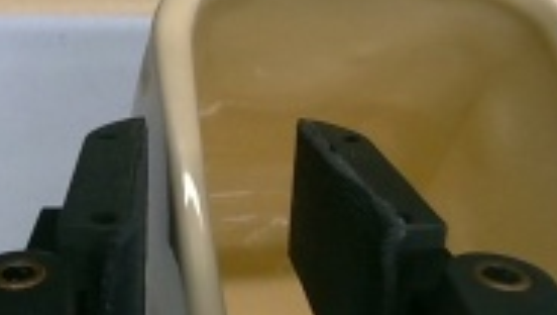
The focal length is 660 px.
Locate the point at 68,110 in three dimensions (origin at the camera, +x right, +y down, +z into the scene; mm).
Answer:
(-70, -16, 211)

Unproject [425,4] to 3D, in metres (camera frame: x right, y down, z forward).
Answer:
(0.026, -0.028, 0.128)

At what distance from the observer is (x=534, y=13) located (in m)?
0.129

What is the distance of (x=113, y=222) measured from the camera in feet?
0.257

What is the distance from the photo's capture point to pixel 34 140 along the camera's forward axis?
0.204 m

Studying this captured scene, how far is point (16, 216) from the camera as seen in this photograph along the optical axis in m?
0.193

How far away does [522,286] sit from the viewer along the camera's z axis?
0.252ft

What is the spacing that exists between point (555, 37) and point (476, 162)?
33mm

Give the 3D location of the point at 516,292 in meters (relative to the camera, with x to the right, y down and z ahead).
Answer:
(0.025, 0.015, 0.075)

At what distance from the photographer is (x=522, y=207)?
0.135 meters

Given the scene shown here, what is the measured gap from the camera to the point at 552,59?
13.6cm

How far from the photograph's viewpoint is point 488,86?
0.147 meters

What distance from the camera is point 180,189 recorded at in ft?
0.287
